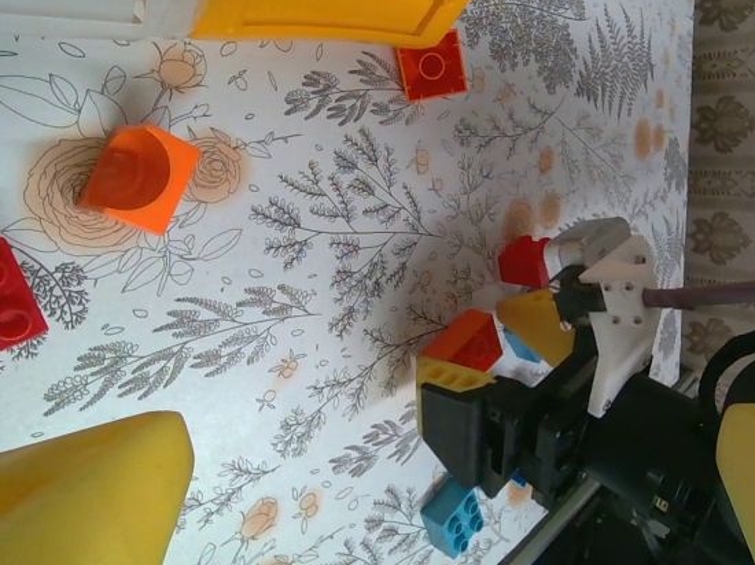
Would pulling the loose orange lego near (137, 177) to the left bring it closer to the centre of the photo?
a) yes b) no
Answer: b
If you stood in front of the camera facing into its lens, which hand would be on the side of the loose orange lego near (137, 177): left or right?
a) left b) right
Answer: b
